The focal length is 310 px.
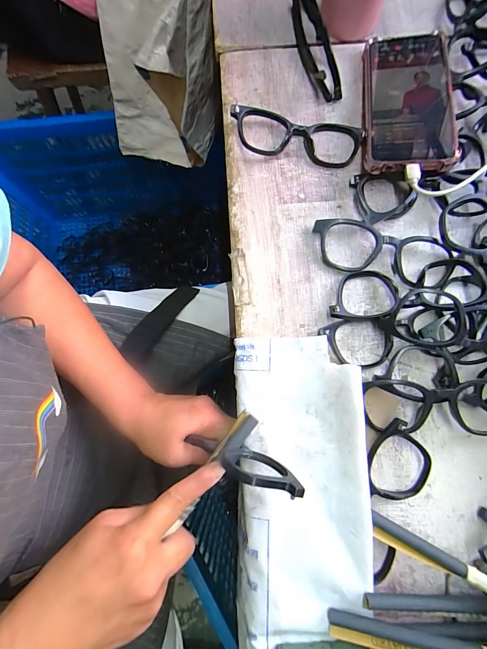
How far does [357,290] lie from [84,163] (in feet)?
2.895

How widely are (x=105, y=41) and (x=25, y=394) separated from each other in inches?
27.96

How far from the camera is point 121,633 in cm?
19.5

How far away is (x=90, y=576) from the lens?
0.616 ft

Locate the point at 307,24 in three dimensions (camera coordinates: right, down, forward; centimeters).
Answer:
(6.7, -31.7, 33.0)

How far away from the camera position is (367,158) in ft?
0.958

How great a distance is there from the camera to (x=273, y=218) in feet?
1.013

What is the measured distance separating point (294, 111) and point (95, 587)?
431mm

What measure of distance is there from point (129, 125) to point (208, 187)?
0.261m

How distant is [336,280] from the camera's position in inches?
11.59

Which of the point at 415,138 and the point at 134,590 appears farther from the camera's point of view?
the point at 415,138

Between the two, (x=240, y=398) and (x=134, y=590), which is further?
(x=240, y=398)

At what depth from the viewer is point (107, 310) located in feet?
1.365

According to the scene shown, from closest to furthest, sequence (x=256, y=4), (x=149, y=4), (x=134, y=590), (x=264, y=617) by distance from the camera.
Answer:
(x=134, y=590) < (x=264, y=617) < (x=256, y=4) < (x=149, y=4)

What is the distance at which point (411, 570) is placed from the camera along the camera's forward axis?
0.250 meters

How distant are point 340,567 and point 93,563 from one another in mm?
179

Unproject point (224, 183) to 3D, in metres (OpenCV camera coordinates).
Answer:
(-0.054, -0.402, 0.885)

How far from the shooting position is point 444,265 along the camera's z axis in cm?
28.3

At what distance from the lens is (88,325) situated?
306 mm

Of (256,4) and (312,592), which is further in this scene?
(256,4)

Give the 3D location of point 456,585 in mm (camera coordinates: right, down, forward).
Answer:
(169, 208, 242)

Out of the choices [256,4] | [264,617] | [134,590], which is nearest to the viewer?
[134,590]

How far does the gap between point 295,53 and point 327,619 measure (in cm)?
53.8
